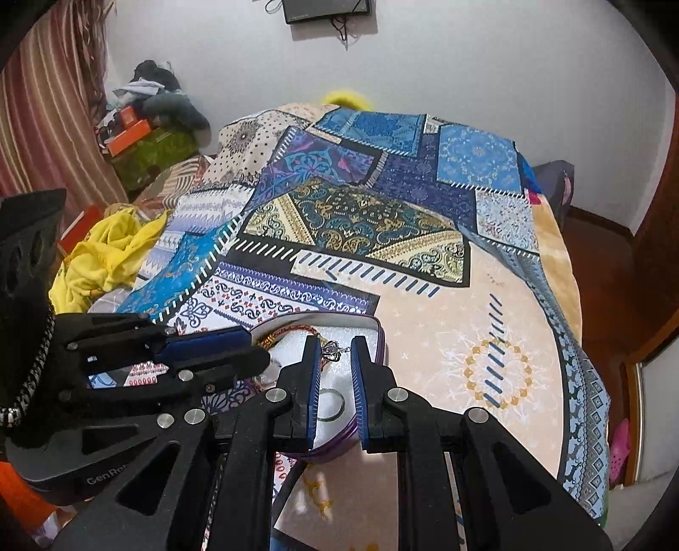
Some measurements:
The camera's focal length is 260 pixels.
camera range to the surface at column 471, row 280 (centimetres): 21
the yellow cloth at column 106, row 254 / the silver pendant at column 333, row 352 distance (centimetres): 61
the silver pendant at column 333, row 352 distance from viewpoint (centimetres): 17
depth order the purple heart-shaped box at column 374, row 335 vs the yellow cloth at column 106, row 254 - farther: yellow cloth
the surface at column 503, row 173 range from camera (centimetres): 43
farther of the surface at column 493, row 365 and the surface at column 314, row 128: surface at column 314, row 128
